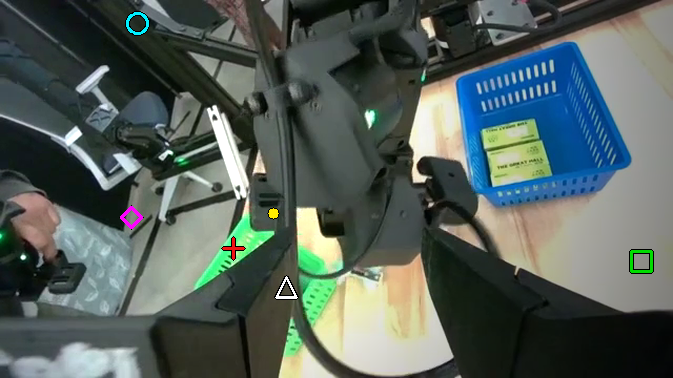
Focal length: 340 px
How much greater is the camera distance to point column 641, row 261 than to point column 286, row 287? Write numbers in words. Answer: one hundred seventy-three millimetres
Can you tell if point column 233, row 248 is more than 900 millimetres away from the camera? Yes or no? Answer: no
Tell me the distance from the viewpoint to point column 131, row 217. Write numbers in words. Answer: two thousand five hundred seventy-nine millimetres
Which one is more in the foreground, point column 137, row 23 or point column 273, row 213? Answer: point column 273, row 213
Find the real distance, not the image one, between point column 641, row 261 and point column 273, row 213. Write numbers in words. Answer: two hundred eighty-three millimetres
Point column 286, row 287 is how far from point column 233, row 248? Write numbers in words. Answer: three hundred sixty-eight millimetres
